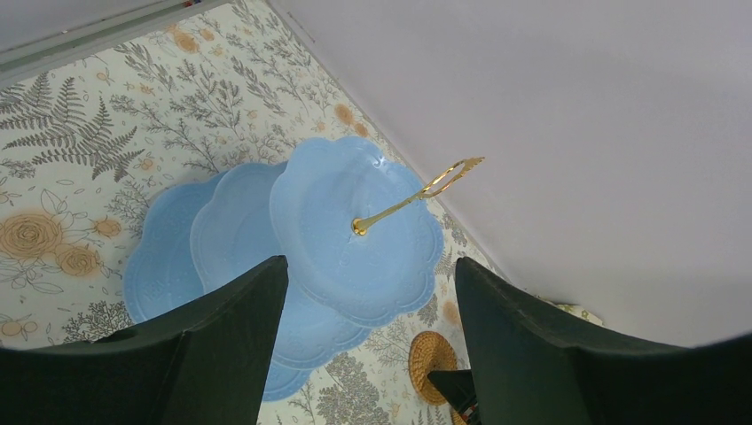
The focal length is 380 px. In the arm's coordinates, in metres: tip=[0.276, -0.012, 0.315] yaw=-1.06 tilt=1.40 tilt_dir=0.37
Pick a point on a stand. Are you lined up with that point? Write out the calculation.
Stand: pixel (222, 239)
Going straight down, the gripper lands at: (167, 350)
Gap right in the image ≈ -0.002 m
Gap up in the image ≈ 0.079 m
Image right, in the arm's axes = (cos(yaw), sin(yaw)) = (cos(-1.06), sin(-1.06)) = (0.489, -0.872)
Image up, in the arm's axes = (-sin(yaw), cos(yaw)) = (0.872, 0.489)
Move = gap right × image right + gap up × image up = -0.002 × (0.489, -0.872) + 0.079 × (0.872, 0.489) = (0.068, 0.040) m
Target = tip + move = (0.276, -0.012) + (0.068, 0.040) = (0.344, 0.028) m
Length of the move = √(0.068² + 0.040²) = 0.079 m
Lined up (within 0.02 m)? 0.079 ≥ 0.02, so no
